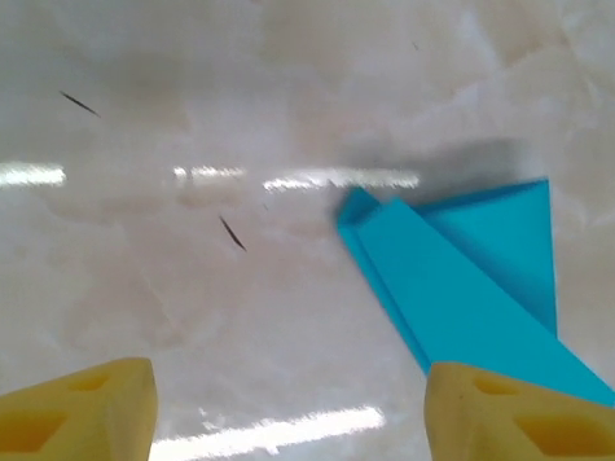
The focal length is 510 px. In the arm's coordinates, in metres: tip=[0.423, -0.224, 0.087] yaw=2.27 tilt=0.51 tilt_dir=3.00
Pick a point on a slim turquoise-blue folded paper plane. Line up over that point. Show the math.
Slim turquoise-blue folded paper plane: pixel (465, 285)
Where the gripper would land: (206, 283)
Offset right in the image: about 0.080 m
Offset up in the image: about -0.003 m
Image right, in the arm's axes = (cos(yaw), sin(yaw)) = (cos(2.27), sin(2.27)) = (-0.644, 0.765)
Image up, in the arm's axes = (-sin(yaw), cos(yaw)) = (-0.765, -0.644)
Move = offset right * image right + offset up * image up = 0.080 * (-0.644, 0.765) + (-0.003) * (-0.765, -0.644) = (-0.049, 0.063) m
Target = tip + move = (0.423, -0.224) + (-0.049, 0.063) = (0.374, -0.161) m
Distance to move = sqrt((-0.049)^2 + 0.063^2) = 0.080 m
Lined up to begin with (within 0.02 m)? 0.080 >= 0.02, so no
